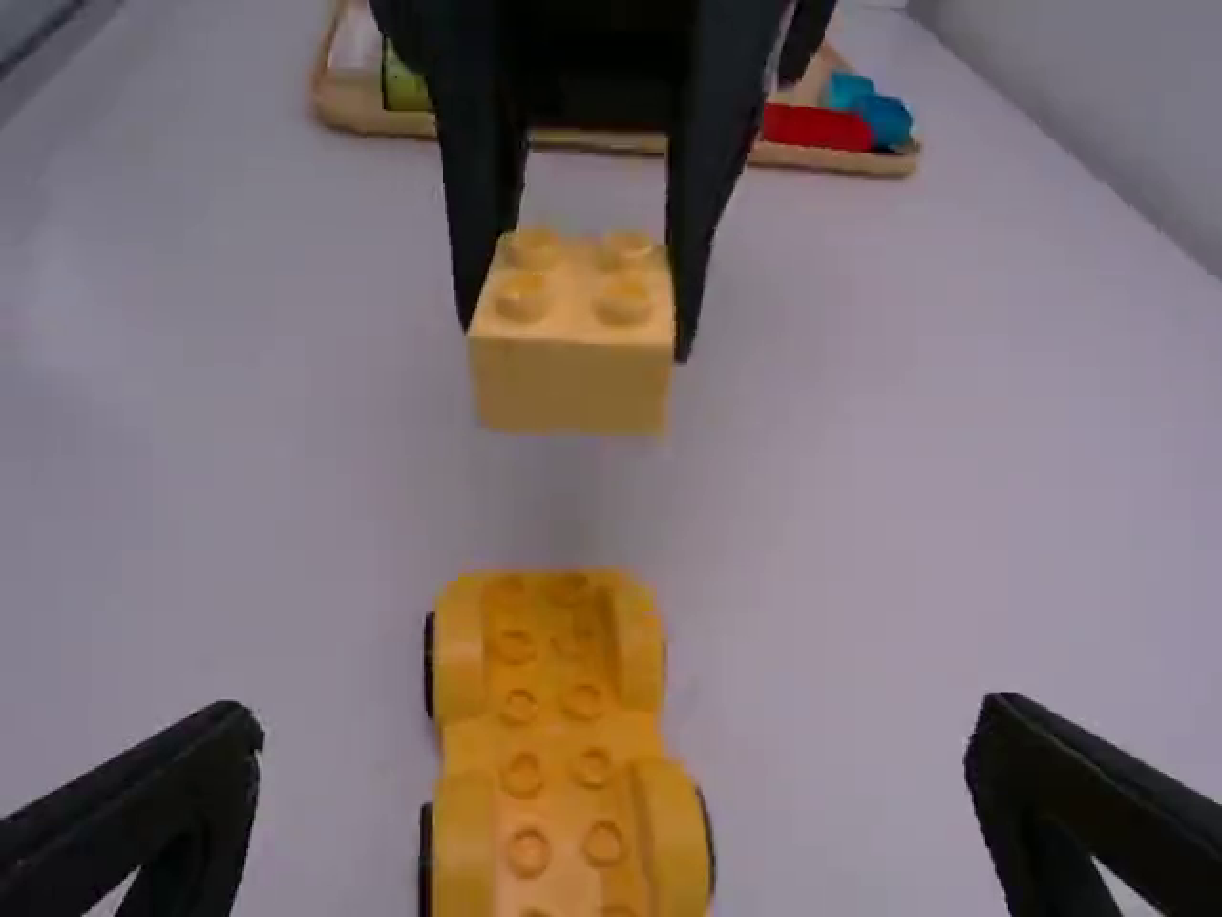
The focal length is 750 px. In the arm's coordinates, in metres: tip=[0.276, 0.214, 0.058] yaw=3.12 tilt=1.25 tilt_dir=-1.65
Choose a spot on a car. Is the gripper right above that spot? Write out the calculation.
Car: pixel (556, 767)
Going straight down, the gripper lands at: (559, 909)
Error right in the picture ≈ -0.002 m
Error up in the picture ≈ 0.029 m
Picture right, in the arm's axes = (cos(yaw), sin(yaw)) = (cos(3.12), sin(3.12)) = (-1.000, 0.022)
Picture up, in the arm's axes = (-sin(yaw), cos(yaw)) = (-0.022, -1.000)
Move = error right × picture right + error up × picture up = -0.002 × (-1.000, 0.022) + 0.029 × (-0.022, -1.000) = (0.001, -0.029) m
Goal = tip + move = (0.276, 0.214) + (0.001, -0.029) = (0.277, 0.185) m
Length of the move = √(0.001² + (-0.029)²) = 0.029 m
Lined up (within 0.02 m)? 0.029 ≥ 0.02, so no
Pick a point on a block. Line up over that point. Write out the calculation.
Block: pixel (575, 379)
Going straight down, the gripper lands at: (559, 909)
Error right in the picture ≈ -0.009 m (measured parallel to the ground, though from here the point appears right of the landing spot)
Error up in the picture ≈ 0.049 m
Picture right, in the arm's axes = (cos(yaw), sin(yaw)) = (cos(3.12), sin(3.12)) = (-1.000, 0.022)
Picture up, in the arm's axes = (-sin(yaw), cos(yaw)) = (-0.022, -1.000)
Move = error right × picture right + error up × picture up = -0.009 × (-1.000, 0.022) + 0.049 × (-0.022, -1.000) = (0.008, -0.049) m
Goal = tip + move = (0.276, 0.214) + (0.008, -0.049) = (0.284, 0.165) m
Length of the move = √(0.008² + (-0.049)²) = 0.050 m
Lined up before moving (within 0.02 m)? 0.050 ≥ 0.02, so no
